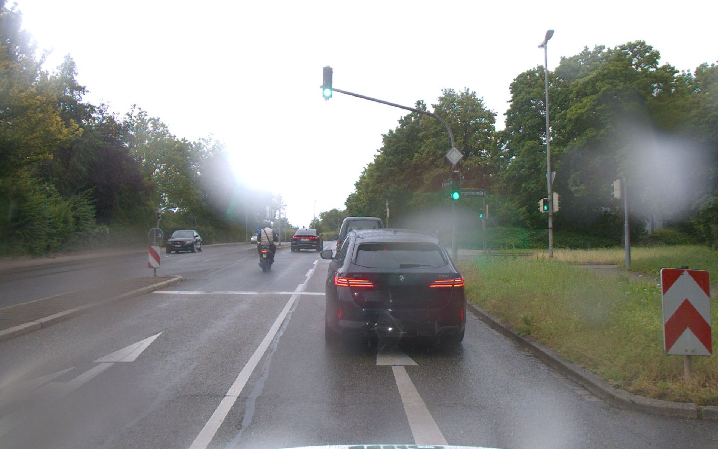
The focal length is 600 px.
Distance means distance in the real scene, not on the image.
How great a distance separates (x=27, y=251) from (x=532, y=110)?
120 ft

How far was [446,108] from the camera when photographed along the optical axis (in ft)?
191

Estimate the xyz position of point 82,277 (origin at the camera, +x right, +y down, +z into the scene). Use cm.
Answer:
(-759, 146, 1621)

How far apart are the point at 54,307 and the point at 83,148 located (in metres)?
25.9

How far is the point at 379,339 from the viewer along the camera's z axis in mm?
7165

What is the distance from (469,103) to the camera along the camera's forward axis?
190 feet

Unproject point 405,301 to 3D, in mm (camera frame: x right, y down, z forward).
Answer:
(487, 913, 7193)

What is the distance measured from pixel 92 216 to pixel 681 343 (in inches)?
1364

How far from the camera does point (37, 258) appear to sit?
28.6m

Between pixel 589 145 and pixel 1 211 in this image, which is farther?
pixel 589 145

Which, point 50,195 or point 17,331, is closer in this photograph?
point 17,331

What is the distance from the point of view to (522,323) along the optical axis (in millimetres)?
8528

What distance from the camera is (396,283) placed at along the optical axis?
722cm

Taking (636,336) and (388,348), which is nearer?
(636,336)

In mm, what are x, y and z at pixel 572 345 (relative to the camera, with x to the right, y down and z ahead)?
(2379, 1361, 6912)

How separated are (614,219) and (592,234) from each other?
6.75 feet

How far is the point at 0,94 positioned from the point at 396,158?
4520 cm

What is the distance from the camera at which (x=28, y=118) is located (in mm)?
26173

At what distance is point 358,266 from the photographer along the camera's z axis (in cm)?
722

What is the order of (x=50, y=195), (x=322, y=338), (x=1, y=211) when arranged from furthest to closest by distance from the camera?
(x=50, y=195), (x=1, y=211), (x=322, y=338)

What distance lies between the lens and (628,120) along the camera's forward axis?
44313mm

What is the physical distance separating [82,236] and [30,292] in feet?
67.7

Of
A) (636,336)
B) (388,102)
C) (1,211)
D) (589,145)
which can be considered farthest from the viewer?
(589,145)
